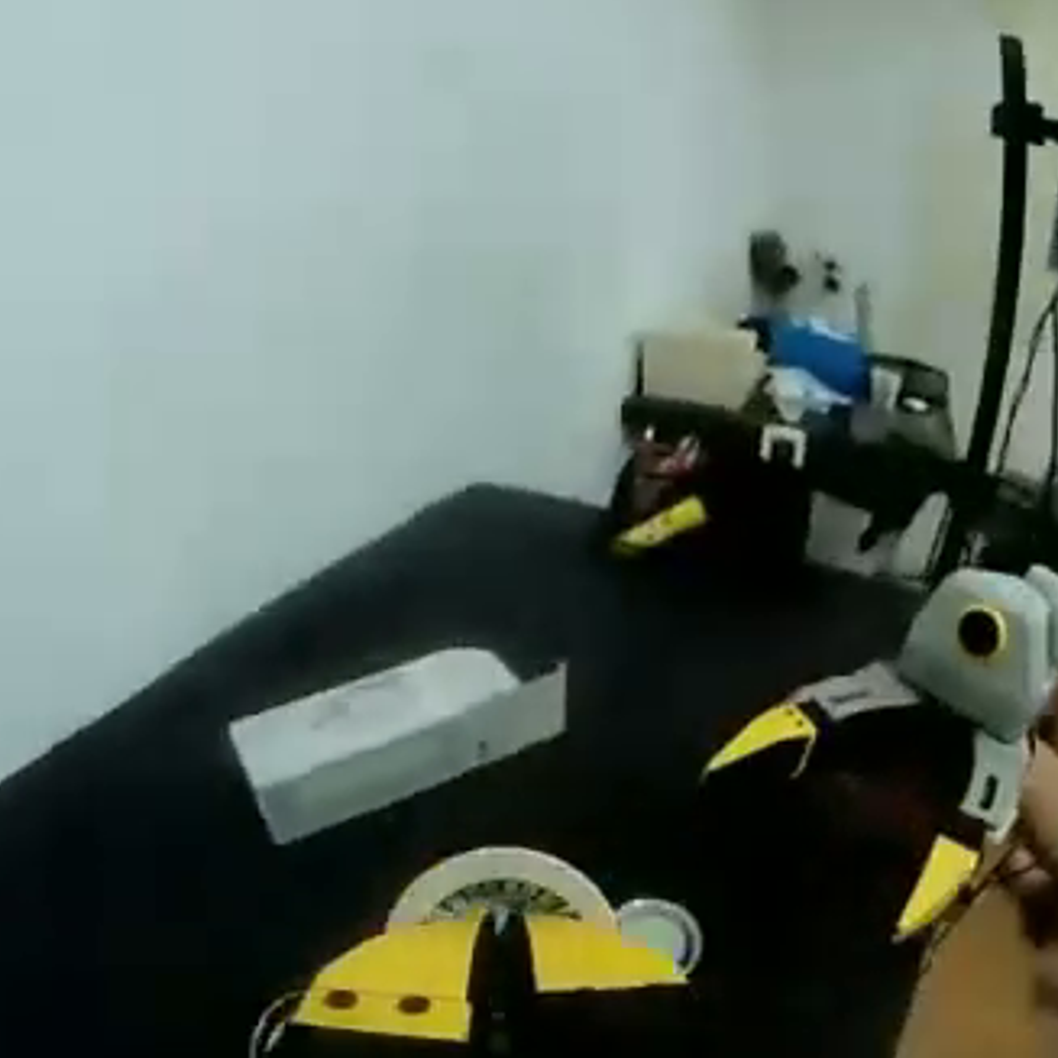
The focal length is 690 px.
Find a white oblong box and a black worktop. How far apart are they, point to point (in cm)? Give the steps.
White oblong box: at (396, 739), depth ≈ 45.6 cm
Black worktop: at (79, 904), depth ≈ 40.0 cm
Difference in the image plane ≈ 26.3 cm
Depth difference = 45.6 - 40.0 = 5.6 cm
Total distance = sqrt(difference in the image plane^2 + depth difference^2) = sqrt(26.3^2 + 5.6^2) = 26.9 cm
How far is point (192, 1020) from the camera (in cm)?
33.3
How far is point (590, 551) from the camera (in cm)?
79.0
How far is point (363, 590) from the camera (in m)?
0.74
